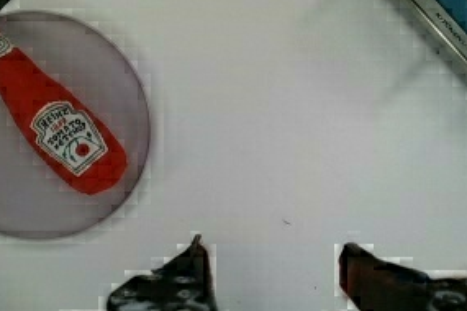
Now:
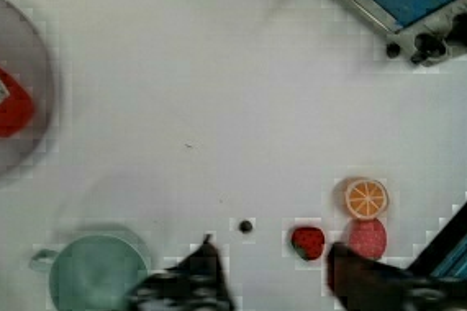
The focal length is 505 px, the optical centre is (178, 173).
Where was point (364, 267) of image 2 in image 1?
on the gripper
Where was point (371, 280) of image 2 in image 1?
on the gripper
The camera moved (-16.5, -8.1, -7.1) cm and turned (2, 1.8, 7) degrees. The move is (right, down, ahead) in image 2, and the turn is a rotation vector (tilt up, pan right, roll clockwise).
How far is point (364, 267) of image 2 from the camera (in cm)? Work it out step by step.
Same point in image 1: it moves with the camera, so can't triangulate
Estimated depth ≈ 15.0 cm
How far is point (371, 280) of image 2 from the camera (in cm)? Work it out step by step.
Same point in image 1: it moves with the camera, so can't triangulate
Estimated depth ≈ 14.3 cm
